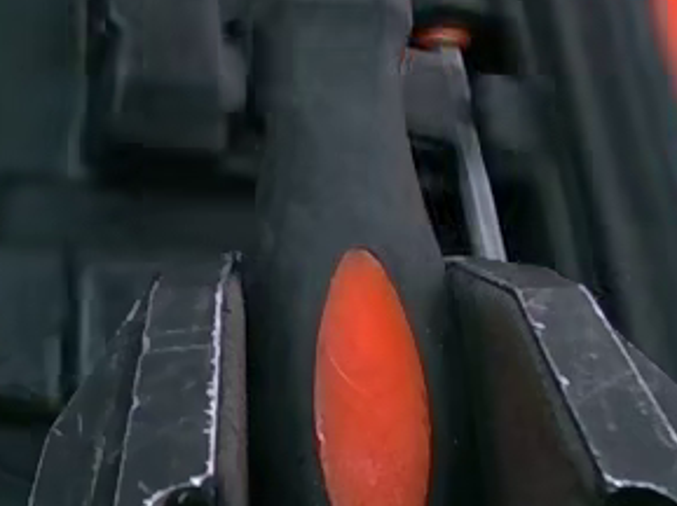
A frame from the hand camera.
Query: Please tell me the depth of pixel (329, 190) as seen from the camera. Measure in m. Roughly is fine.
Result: 0.10 m from the camera.
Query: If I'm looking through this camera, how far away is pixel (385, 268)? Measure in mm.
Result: Pixel (385, 268) sits about 92 mm away.
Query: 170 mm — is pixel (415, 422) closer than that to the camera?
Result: Yes.
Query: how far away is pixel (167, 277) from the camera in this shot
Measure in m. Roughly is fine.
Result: It's 0.09 m away.
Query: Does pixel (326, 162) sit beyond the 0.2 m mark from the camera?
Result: No.
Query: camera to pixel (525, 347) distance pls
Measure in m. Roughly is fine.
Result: It's about 0.08 m away.
